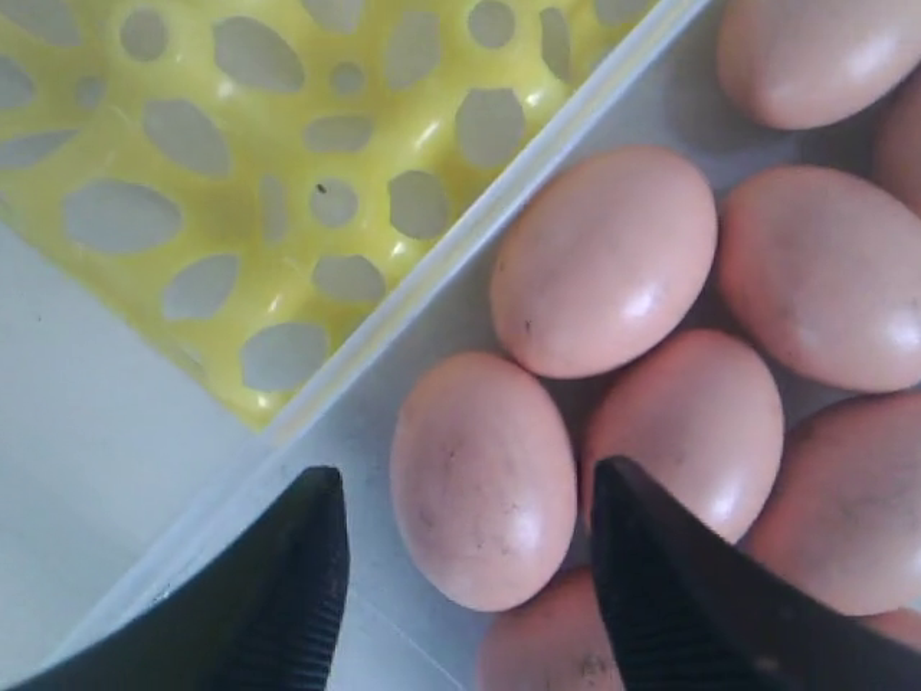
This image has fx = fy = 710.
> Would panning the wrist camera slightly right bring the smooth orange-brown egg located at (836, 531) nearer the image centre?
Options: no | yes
yes
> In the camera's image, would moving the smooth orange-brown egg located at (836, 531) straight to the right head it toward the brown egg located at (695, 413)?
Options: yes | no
no
